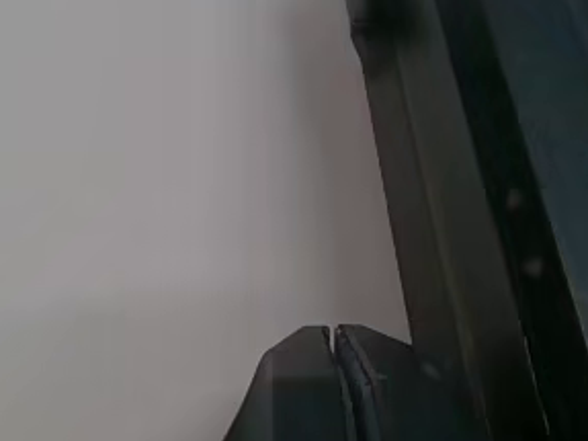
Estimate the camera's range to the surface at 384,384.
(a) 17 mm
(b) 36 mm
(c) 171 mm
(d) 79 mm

(d)

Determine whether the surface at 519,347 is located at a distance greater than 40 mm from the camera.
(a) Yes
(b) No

(a)

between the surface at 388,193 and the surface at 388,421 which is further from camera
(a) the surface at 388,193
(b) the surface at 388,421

(a)

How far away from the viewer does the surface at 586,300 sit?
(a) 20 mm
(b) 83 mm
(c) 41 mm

(b)

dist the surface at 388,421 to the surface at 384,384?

6 mm.

